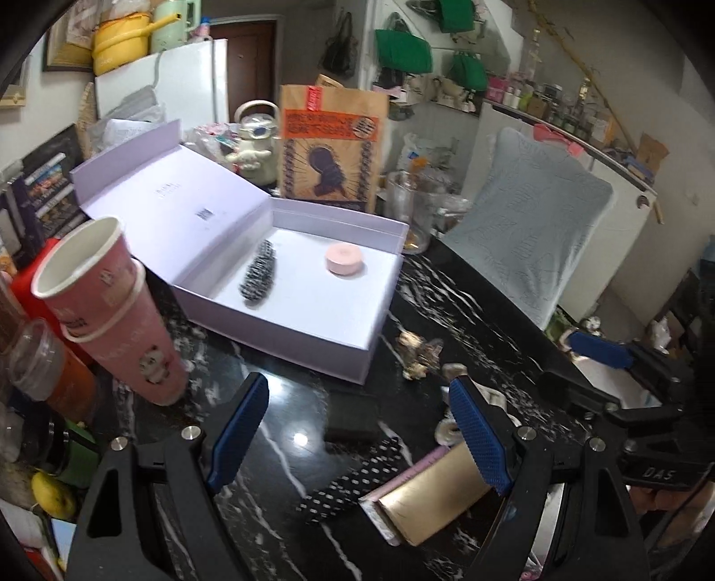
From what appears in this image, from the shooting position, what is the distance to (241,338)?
10.72 inches

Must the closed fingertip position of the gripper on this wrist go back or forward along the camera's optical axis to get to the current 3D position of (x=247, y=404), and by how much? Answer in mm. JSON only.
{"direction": "back", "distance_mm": 42}

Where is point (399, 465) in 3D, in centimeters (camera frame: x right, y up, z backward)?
(3.7, -14.1, -20.7)

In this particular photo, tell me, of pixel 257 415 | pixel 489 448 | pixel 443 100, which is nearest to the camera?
pixel 489 448

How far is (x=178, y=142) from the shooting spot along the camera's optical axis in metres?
0.347

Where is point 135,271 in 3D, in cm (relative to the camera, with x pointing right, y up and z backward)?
(-16.0, 2.2, -15.0)

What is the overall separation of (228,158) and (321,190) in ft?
0.883

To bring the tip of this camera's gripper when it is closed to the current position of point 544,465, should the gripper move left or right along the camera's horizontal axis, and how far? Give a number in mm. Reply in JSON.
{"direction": "right", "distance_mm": 54}

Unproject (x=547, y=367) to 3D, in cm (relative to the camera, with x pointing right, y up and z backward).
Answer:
(24.5, -8.4, -28.4)

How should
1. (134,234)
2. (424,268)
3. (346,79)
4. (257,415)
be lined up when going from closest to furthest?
(257,415) < (134,234) < (424,268) < (346,79)

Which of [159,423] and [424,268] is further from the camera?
[424,268]

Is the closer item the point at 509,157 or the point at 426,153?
the point at 509,157

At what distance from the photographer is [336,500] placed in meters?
0.165

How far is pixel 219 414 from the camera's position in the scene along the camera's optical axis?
0.080m

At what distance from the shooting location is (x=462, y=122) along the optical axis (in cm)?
172.5

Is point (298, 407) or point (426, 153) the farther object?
point (426, 153)

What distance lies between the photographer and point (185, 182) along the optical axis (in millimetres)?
322

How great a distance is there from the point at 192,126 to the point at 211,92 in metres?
0.148

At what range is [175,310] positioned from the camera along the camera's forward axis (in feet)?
0.982

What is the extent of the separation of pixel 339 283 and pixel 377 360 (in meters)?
0.118

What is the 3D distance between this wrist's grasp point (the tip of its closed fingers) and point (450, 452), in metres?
0.107

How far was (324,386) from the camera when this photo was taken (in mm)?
256

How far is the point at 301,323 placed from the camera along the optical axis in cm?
30.2

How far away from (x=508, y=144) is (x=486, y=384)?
2.647 ft

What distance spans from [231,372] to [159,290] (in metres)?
0.189

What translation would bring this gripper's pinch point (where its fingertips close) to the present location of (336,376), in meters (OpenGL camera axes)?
(-0.020, -0.038, -0.132)

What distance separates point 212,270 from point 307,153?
21.3 centimetres
